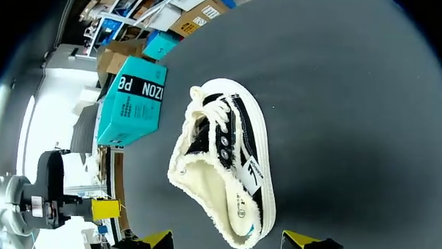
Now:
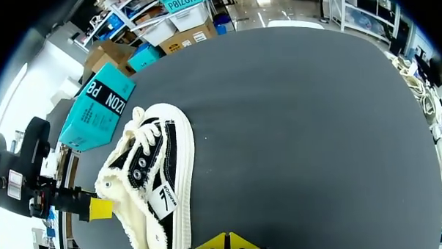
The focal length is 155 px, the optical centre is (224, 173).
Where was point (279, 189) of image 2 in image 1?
[352, 151]
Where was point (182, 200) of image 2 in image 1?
[265, 172]
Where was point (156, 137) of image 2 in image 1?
[228, 113]
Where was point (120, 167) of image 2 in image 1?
[205, 150]
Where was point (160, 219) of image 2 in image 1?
[251, 195]
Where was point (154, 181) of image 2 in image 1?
[240, 158]
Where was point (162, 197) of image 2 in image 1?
[250, 172]
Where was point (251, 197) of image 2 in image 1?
[329, 161]
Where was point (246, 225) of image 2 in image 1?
[327, 187]
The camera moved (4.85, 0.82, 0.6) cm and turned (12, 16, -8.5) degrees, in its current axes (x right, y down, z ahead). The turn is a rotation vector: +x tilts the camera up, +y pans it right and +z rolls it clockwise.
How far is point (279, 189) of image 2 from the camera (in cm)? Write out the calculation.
In image 1: (352, 151)
Lens distortion: too large to triangulate
Depth ~ 17.8 cm
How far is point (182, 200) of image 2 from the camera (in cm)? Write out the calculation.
In image 1: (265, 172)
Lens distortion: small
Without the rotation = (265, 172) rotated by (-12, -16, 8.5) degrees = (219, 207)
Parallax in x = 219 - 182 = 37 px
Pixels from centre = 219 - 224 = -5 px
Depth = (focal length * move right - pixels from centre * move ahead) / parallax = (155 * 4.85 - (-5) * 0.6) / 37 = (751.75 - (-3)) / 37 = 754.75 / 37 = 20.4 cm
